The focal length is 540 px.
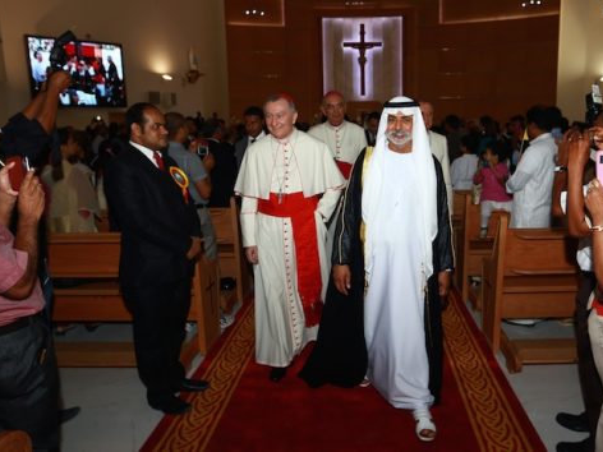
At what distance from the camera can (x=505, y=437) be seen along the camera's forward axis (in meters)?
3.00

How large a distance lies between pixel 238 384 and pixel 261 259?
2.87 feet

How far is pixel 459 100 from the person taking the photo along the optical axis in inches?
611

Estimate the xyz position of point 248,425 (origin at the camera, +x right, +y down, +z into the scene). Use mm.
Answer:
(-312, 1193, 3263)

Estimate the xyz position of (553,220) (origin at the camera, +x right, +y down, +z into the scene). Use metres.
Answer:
(2.25, -0.05, 4.68)

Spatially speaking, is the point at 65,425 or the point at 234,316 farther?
the point at 234,316

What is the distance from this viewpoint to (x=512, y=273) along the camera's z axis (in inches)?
155

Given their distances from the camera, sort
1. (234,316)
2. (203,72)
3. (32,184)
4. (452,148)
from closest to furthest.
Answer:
(32,184) → (234,316) → (452,148) → (203,72)

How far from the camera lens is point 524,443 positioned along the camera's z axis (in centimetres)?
292

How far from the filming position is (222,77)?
54.2ft

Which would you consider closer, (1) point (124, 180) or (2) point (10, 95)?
(1) point (124, 180)

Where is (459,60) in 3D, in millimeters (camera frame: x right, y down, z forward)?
(4554, -4769, 15339)

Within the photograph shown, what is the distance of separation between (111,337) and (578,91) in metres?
13.6

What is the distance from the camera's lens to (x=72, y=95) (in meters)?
10.6

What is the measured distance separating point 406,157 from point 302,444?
1714 mm

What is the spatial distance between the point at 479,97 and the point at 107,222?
12817 millimetres

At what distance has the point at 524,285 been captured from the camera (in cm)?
407

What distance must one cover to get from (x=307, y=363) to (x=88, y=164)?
4763mm

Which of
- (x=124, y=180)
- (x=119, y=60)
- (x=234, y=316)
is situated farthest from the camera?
(x=119, y=60)

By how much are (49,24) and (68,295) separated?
743 cm

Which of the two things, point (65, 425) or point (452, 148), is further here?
point (452, 148)

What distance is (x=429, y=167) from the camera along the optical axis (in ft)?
9.81

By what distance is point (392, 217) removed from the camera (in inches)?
120
